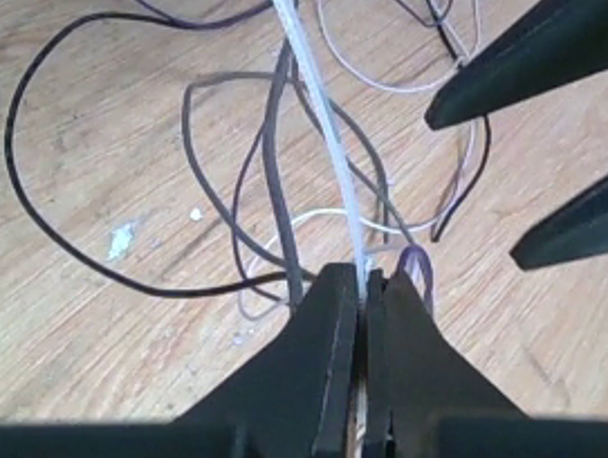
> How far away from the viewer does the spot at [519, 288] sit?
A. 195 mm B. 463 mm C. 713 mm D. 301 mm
B
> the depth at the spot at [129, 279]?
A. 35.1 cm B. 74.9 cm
A
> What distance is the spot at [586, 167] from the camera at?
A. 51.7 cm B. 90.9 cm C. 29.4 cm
A
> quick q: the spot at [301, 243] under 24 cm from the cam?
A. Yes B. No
B
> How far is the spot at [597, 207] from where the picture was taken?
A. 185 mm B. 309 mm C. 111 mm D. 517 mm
A
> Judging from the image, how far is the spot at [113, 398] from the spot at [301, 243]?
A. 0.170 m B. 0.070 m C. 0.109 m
C
